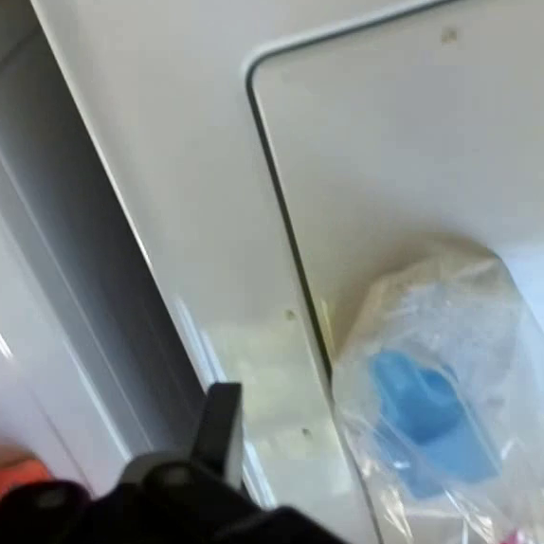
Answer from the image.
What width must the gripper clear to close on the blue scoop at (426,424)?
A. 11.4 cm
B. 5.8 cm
B
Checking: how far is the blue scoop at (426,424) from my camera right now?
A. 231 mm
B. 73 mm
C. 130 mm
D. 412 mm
D
